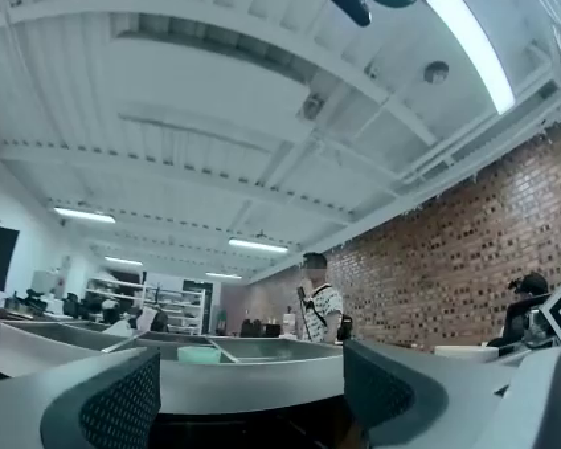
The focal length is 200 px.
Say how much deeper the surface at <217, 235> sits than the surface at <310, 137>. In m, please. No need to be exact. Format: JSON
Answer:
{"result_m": 2.6}
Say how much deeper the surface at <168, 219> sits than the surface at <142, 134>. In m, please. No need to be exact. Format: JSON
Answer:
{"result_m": 1.9}
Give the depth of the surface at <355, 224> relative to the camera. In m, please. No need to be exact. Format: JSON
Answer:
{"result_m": 3.5}
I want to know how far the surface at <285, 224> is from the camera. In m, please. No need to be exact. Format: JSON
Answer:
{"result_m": 4.1}
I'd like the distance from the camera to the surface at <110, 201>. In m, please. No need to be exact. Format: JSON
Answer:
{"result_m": 3.0}
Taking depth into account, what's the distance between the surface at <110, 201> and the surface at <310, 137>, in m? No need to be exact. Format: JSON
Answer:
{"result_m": 3.7}
